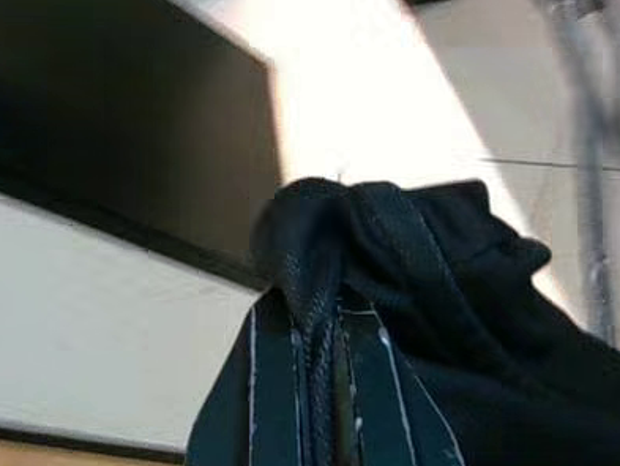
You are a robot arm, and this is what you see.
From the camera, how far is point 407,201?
Its depth is about 10.8 cm.

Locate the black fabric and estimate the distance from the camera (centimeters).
409,240, 10.6 cm

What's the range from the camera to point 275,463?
6.9 cm.

